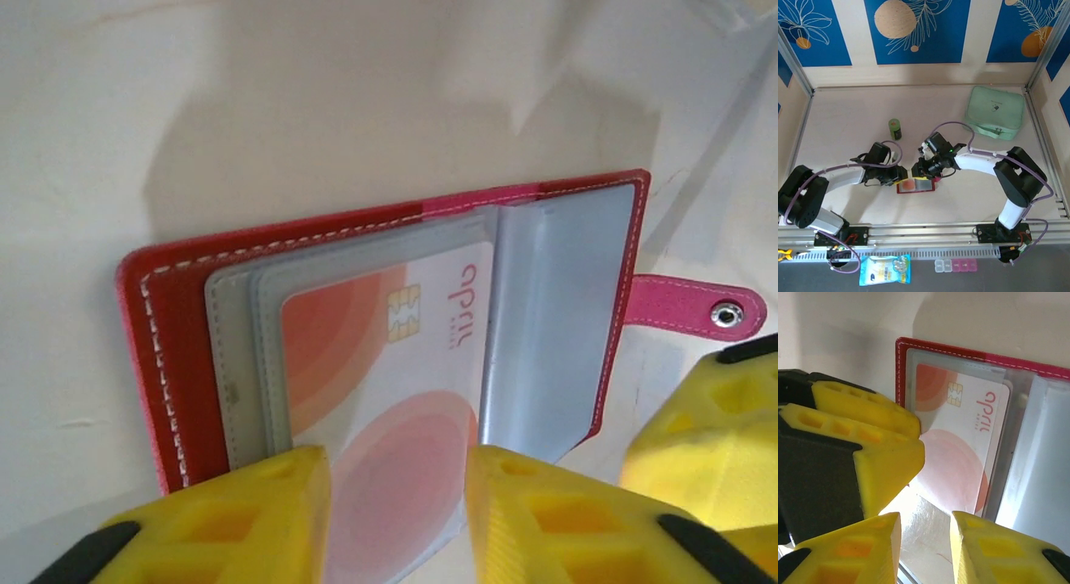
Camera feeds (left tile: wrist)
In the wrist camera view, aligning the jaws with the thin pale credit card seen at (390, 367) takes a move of 2 millimeters to the left and 15 millimeters up.
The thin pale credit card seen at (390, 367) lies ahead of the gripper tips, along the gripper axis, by 14 millimeters.
